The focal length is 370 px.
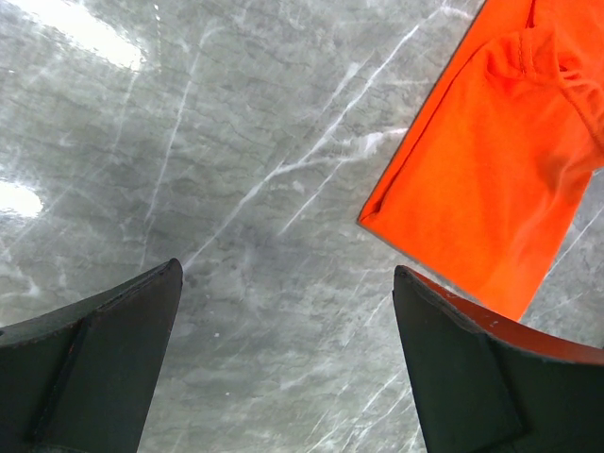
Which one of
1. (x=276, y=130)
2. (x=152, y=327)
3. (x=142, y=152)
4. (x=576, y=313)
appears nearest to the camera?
(x=152, y=327)

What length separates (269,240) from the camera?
0.215m

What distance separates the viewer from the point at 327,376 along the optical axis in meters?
0.268

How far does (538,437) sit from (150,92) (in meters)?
0.179

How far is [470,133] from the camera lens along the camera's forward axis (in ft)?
0.820

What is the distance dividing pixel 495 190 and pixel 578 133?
0.321 feet

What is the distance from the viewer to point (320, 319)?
250 millimetres

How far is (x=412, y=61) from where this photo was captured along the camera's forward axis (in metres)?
0.227

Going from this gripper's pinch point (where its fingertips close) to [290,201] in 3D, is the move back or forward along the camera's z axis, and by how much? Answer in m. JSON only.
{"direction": "forward", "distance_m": 0.065}

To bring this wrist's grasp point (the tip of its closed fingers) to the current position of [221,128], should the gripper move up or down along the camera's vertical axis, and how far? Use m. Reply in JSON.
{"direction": "up", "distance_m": 0.068}

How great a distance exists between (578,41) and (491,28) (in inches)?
2.91

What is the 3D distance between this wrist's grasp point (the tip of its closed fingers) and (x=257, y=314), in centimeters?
8.6

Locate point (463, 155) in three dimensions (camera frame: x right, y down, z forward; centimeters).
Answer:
(11.1, -5.0, 25.1)

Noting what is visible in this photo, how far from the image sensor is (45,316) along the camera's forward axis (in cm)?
9.0

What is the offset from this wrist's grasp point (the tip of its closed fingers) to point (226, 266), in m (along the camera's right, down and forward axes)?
(-0.035, 0.003, 0.058)

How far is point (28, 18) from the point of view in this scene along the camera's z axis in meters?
0.140

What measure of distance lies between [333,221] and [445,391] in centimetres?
14.6

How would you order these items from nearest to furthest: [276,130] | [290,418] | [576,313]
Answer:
[276,130] < [290,418] < [576,313]

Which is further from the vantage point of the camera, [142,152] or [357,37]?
[357,37]

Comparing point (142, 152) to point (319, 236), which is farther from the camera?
point (319, 236)

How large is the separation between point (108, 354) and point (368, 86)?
7.54 inches

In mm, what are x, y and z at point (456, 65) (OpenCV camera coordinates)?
(101, -106, 238)

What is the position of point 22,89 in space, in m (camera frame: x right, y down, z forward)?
(-0.110, -0.055, 0.145)

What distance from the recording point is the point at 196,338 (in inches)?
8.29

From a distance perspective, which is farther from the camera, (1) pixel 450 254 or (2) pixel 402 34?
(1) pixel 450 254

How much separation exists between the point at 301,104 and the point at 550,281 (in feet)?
1.116

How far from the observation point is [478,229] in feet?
0.875
